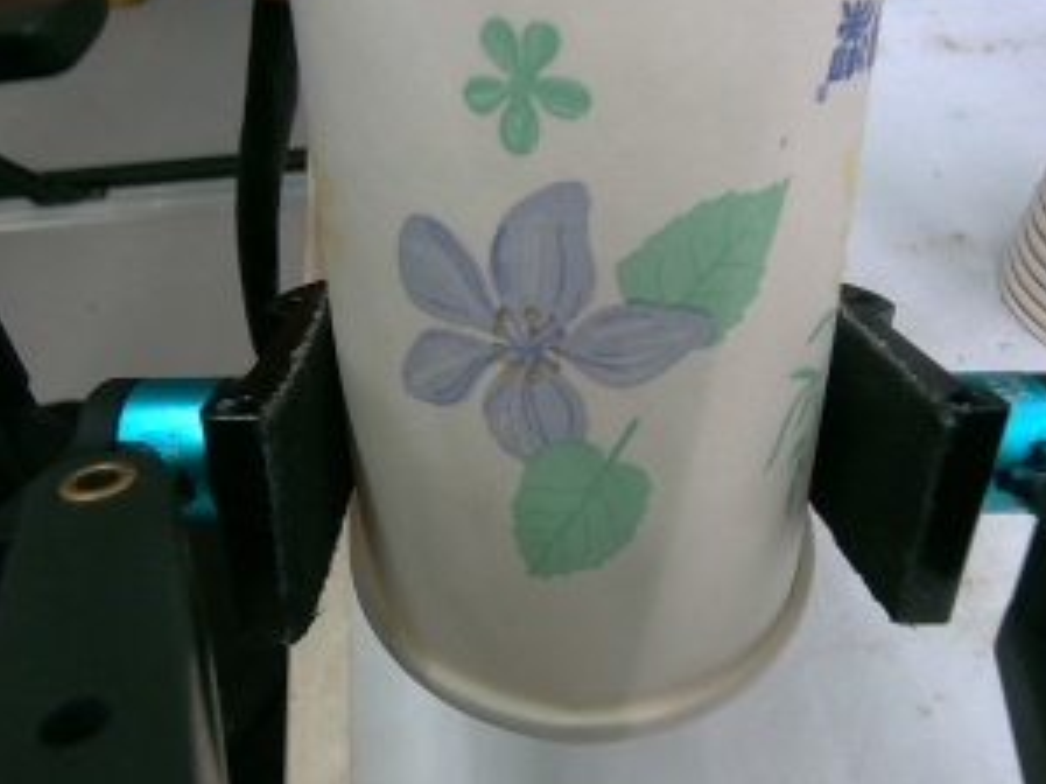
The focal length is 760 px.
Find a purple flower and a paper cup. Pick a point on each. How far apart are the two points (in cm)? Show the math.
Purple flower: pixel (512, 334), depth: about 7.1 cm
Paper cup: pixel (585, 113), depth: about 6.2 cm
Offset in the image plane: about 1.8 cm
Depth offset = 7.1 - 6.2 = 0.9 cm
Total distance = sqrt(offset in the image plane^2 + depth offset^2) = sqrt(1.8^2 + 0.9^2) = 2.0 cm
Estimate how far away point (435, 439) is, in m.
0.079
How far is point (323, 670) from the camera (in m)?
0.173
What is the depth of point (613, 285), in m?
0.068
